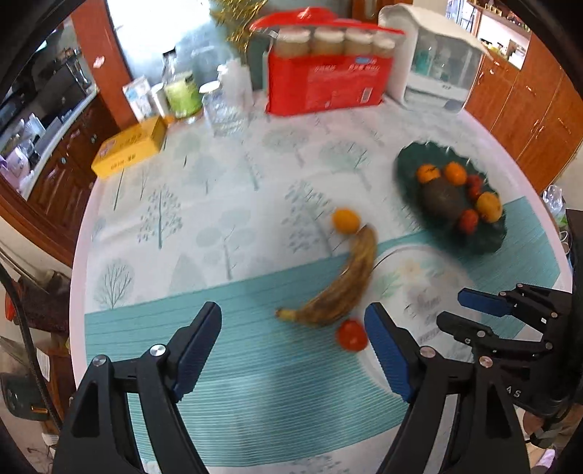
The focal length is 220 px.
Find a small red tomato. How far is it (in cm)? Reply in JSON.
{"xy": [352, 334], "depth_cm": 21.0}
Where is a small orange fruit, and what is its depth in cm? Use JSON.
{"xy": [345, 220], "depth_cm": 26.9}
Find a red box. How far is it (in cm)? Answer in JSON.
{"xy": [328, 88], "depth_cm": 36.1}
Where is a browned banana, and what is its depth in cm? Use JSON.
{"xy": [339, 288], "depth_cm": 22.5}
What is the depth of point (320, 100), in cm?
38.7
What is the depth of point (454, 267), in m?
0.261
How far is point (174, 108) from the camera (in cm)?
38.9
